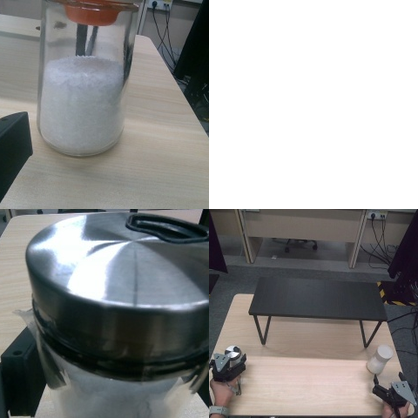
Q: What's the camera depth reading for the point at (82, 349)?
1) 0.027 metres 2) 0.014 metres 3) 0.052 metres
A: 3
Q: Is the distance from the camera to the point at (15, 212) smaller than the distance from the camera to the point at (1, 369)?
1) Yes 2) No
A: 2
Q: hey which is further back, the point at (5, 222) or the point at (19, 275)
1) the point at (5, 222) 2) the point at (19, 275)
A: 1
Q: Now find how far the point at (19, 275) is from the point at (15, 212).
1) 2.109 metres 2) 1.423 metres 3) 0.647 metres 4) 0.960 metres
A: 2
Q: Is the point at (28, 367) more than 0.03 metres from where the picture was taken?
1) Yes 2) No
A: 1
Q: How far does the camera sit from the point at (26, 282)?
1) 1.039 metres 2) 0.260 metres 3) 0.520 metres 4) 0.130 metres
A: 2
